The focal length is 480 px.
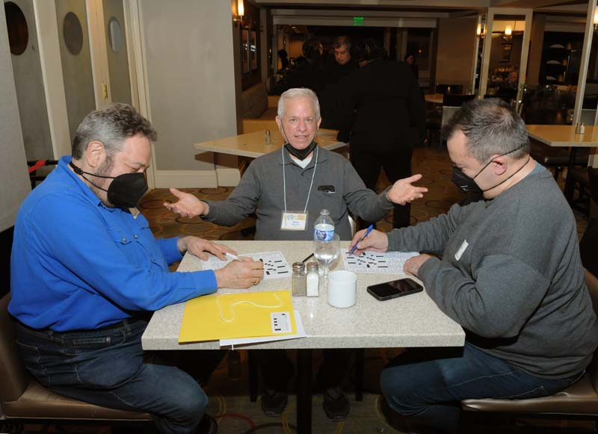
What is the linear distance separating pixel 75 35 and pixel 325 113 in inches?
90.3

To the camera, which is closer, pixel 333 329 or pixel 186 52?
pixel 333 329

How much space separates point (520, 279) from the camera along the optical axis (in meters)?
1.40

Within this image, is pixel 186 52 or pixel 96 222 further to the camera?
pixel 186 52

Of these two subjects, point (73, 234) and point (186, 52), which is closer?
point (73, 234)

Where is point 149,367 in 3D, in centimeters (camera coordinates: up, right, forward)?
(-52, -52, 168)

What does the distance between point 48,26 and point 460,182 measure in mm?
3354

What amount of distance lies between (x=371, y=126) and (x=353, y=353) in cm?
231

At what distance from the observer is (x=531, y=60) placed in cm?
1342

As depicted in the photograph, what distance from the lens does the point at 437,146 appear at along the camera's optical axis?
9.46 m

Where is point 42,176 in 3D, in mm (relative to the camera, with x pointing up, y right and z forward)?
(278, -1766, 3326)

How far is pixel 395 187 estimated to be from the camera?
2.21 metres

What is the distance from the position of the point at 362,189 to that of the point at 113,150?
4.40ft

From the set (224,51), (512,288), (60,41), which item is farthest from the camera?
(224,51)

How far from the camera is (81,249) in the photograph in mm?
1490

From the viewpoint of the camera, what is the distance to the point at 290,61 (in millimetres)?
13156

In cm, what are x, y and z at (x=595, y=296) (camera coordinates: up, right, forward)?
(-28, 104, 169)

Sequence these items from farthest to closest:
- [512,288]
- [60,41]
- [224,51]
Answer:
[224,51] > [60,41] > [512,288]

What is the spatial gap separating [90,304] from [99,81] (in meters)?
3.75

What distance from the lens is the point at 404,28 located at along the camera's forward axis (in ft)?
41.8

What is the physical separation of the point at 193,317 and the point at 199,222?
3.65 m

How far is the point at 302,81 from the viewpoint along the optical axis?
643cm

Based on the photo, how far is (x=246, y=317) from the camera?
5.02 feet
